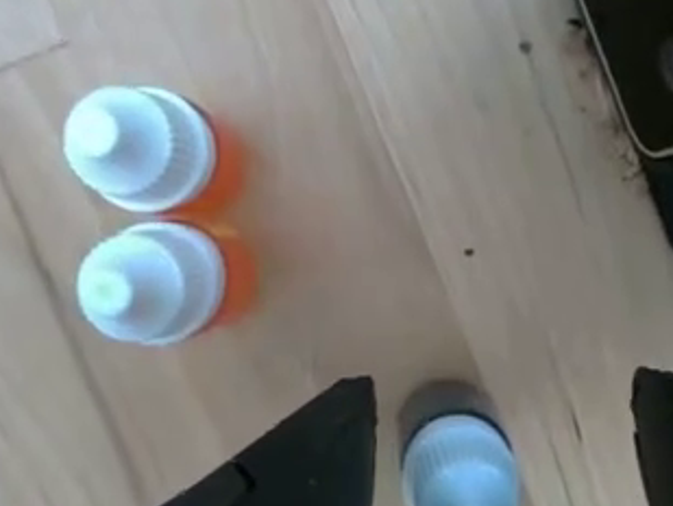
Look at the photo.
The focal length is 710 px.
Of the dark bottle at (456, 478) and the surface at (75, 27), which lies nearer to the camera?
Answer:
The dark bottle at (456, 478).
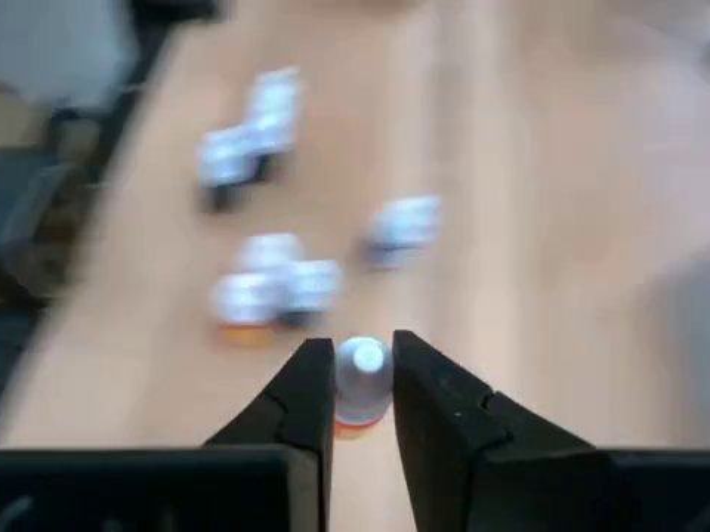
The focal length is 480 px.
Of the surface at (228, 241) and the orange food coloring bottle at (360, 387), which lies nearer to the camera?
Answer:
The orange food coloring bottle at (360, 387).
